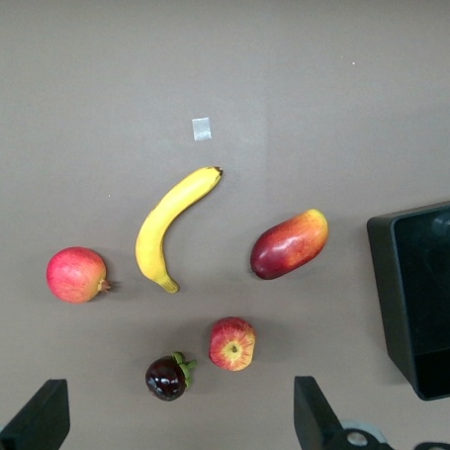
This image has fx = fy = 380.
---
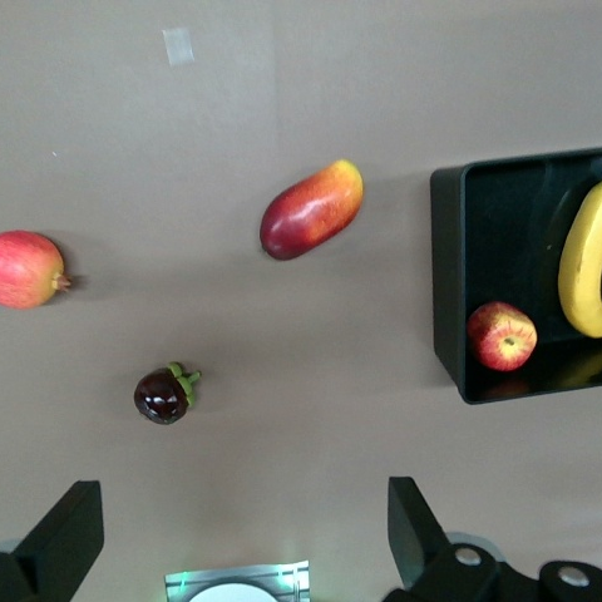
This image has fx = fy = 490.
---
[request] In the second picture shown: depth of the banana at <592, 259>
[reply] 0.527m.
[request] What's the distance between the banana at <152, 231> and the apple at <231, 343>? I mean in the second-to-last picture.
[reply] 0.184m.
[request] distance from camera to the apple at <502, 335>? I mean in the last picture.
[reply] 0.513m.
